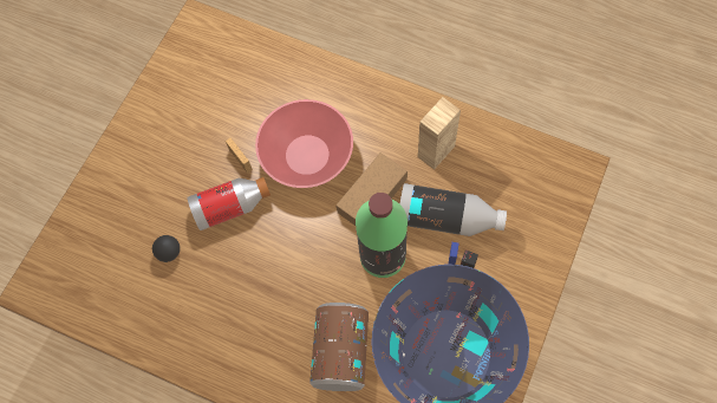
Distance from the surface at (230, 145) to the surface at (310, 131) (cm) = 12.5 cm
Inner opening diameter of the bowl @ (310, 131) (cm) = 14.1 cm
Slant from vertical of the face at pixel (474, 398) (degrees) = 25°
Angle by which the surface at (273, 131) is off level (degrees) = 50°
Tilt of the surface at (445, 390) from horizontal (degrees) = 1°
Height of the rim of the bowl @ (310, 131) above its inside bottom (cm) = 4.4 cm
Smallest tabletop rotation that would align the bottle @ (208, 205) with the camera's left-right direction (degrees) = 22°
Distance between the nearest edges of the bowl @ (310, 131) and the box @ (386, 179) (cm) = 2.8 cm
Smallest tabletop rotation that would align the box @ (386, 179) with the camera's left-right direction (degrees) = 52°
